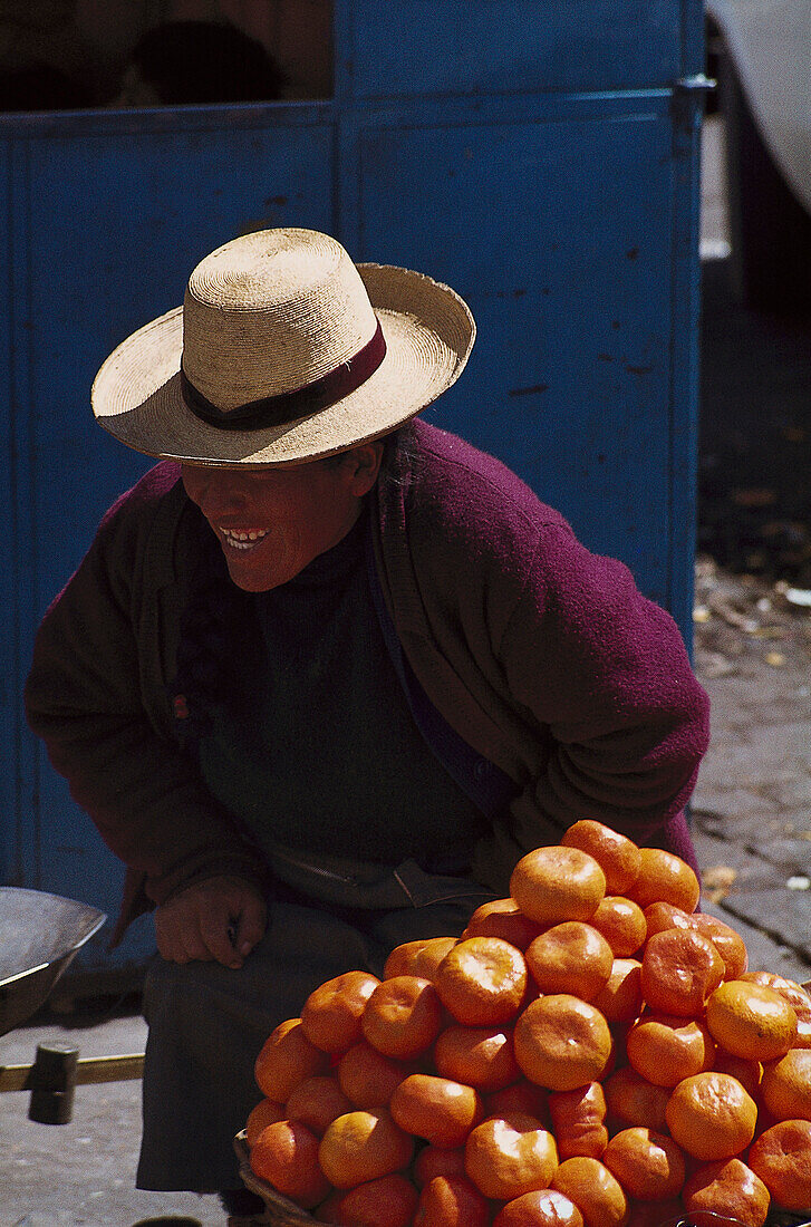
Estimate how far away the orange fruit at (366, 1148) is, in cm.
256.0
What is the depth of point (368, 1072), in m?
2.60
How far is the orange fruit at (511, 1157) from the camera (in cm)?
252.1
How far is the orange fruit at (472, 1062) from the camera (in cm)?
257.7
